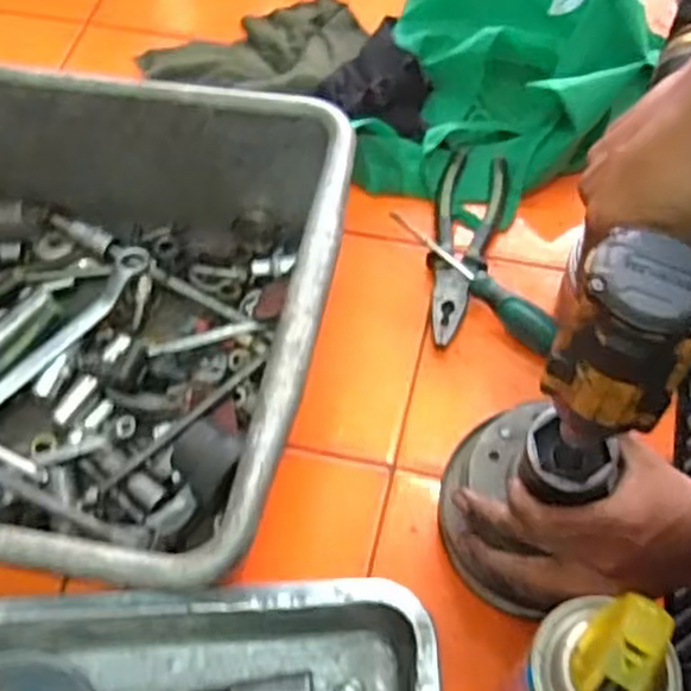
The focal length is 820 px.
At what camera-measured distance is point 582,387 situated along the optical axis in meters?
0.36

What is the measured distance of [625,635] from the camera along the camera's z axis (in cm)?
29.9

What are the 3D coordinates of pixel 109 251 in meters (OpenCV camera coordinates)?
(-0.186, -0.075, 0.678)

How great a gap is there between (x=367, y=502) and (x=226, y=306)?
0.639 feet

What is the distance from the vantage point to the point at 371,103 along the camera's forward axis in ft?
2.41

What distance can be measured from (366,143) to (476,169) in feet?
0.32

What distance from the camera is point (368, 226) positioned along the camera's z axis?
708mm

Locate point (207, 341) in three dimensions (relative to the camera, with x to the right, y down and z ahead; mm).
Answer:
(-103, -3, 632)

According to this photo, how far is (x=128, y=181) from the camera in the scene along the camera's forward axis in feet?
2.20

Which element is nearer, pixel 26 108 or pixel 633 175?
pixel 633 175

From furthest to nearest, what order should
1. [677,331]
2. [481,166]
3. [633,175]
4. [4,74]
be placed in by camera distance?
[481,166]
[4,74]
[633,175]
[677,331]

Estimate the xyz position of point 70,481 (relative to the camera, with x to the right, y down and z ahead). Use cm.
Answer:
(-18.9, 9.5, 58.5)

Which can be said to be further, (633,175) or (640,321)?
(633,175)

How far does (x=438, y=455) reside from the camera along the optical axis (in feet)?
1.97

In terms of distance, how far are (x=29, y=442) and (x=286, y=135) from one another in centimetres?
28.4

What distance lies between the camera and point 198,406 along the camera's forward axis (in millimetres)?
588

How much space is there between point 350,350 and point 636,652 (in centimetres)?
42.1

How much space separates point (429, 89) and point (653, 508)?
1.520 feet

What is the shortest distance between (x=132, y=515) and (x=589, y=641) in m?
0.35

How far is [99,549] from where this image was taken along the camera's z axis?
0.43 metres

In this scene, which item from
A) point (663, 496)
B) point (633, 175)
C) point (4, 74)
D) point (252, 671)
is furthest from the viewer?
point (4, 74)

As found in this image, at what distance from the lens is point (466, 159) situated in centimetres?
71.2
